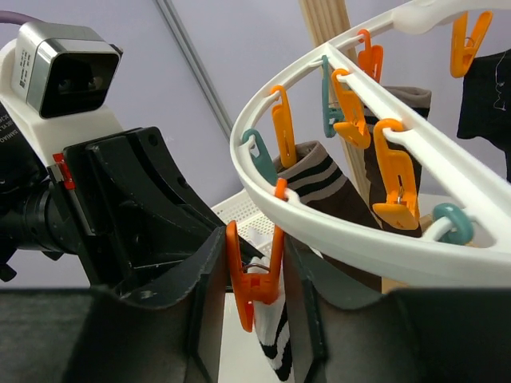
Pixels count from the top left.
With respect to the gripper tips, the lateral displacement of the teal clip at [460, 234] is 0.059 meters to the right.
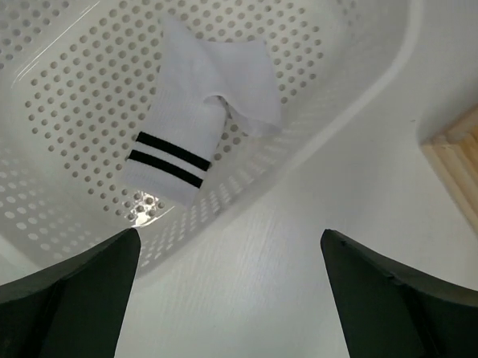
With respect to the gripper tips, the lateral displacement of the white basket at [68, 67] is 0.154 meters to the left.
